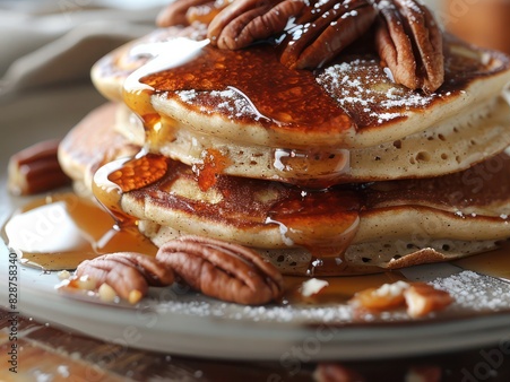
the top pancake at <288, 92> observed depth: 315 mm
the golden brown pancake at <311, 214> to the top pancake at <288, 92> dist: 29 mm
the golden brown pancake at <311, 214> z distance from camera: 308 mm
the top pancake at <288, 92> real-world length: 97 mm
